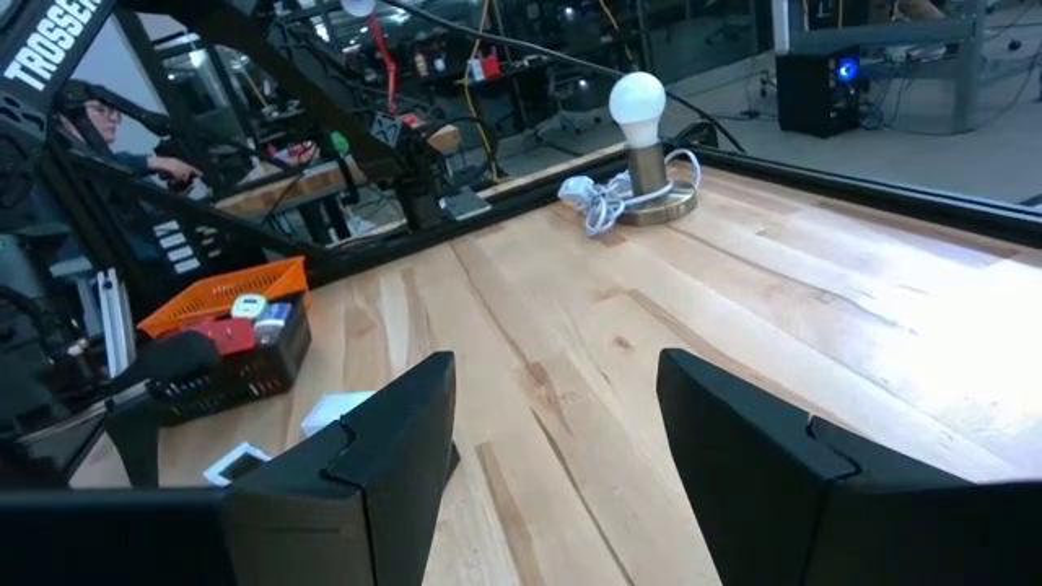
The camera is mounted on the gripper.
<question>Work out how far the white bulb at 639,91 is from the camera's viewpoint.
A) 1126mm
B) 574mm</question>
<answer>B)</answer>
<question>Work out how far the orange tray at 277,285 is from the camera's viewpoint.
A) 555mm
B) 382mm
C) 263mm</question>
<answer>A)</answer>
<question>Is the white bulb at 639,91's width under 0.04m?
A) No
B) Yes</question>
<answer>A)</answer>
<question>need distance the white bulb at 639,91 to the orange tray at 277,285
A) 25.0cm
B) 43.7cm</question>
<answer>B)</answer>
